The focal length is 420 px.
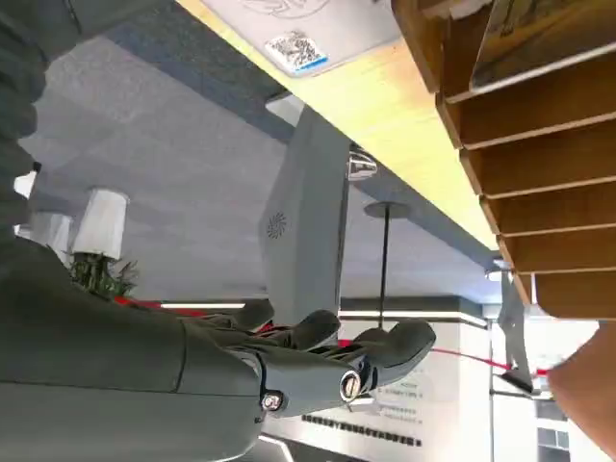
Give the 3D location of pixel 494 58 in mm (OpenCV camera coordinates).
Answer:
(38, -36, 86)

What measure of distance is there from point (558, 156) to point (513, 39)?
0.09 meters

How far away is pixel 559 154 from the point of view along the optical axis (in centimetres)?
15.9

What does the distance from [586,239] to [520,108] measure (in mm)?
76

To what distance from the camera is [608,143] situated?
150 millimetres

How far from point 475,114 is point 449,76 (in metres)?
0.02

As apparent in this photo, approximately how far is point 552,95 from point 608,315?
11.6cm

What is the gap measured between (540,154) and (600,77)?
0.04 m

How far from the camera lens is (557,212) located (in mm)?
174

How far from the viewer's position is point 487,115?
0.510 feet

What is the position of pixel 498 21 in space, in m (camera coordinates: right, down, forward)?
(0.045, -0.049, 0.098)

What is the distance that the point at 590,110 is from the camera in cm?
13.4

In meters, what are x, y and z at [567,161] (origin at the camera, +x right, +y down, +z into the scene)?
(0.098, -0.026, 0.157)

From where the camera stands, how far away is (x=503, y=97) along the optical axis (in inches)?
6.04

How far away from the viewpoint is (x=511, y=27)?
0.300 ft

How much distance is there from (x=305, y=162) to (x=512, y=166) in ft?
3.98

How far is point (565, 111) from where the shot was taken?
0.455 feet

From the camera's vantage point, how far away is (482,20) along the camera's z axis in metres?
0.15
